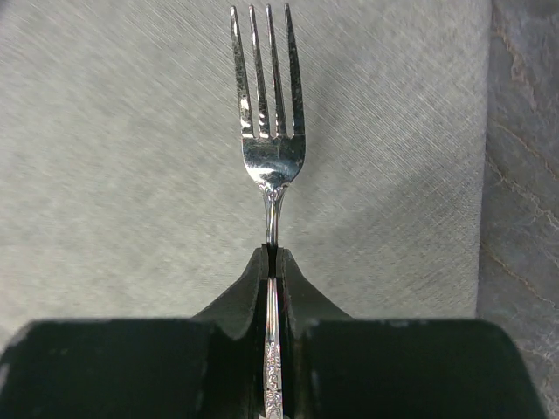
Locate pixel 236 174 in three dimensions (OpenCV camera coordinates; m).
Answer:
(-0.022, -0.019, 0.177)

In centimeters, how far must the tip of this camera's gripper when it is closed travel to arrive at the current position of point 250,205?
4.1

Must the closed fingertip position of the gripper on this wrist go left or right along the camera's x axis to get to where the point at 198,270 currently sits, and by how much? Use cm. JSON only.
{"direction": "left", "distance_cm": 4.2}

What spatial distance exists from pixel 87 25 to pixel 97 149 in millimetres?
62

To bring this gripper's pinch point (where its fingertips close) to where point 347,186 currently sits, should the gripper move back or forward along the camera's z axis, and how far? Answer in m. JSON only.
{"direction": "forward", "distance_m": 0.023}

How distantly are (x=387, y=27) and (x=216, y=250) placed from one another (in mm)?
139

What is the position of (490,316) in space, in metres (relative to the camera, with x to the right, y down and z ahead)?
(0.114, 0.057, 0.181)

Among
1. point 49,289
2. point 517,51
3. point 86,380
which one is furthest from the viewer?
point 49,289

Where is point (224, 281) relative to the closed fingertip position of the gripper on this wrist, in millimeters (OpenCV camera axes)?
(-28, 19, 41)

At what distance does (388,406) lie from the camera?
3.0cm

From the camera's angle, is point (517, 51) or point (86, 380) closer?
point (86, 380)

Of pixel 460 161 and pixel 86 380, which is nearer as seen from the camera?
pixel 86 380

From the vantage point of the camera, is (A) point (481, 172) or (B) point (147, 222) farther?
(B) point (147, 222)

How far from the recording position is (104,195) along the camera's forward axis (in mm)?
187

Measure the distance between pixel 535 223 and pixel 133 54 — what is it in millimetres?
220

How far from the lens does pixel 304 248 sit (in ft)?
0.594

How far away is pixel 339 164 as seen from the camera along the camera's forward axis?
17.1cm

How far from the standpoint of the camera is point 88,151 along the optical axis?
184mm

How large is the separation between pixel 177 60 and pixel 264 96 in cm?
6.3

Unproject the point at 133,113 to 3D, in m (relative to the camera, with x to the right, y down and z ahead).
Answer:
(-0.075, -0.051, 0.177)

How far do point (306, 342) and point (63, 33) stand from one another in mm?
205

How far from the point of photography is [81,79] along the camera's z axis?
177mm

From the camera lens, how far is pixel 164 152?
0.179 meters

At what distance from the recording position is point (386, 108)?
0.163 meters

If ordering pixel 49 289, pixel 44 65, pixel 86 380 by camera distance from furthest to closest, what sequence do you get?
pixel 49 289 > pixel 44 65 > pixel 86 380

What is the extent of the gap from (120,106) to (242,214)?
84 millimetres

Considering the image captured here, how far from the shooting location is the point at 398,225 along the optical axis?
173 millimetres
